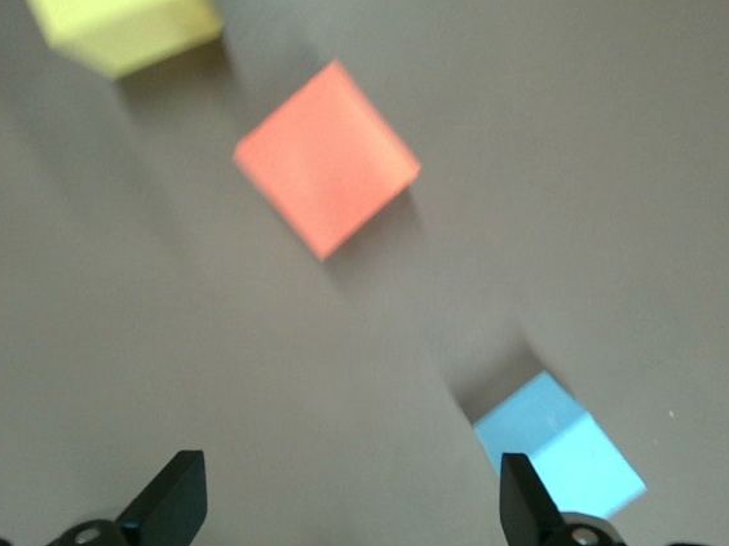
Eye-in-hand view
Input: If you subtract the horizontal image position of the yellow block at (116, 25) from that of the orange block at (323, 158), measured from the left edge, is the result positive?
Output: yes
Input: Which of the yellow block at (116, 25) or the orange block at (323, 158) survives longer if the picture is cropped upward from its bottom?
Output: the yellow block
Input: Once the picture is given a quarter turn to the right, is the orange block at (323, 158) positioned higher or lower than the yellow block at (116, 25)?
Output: lower
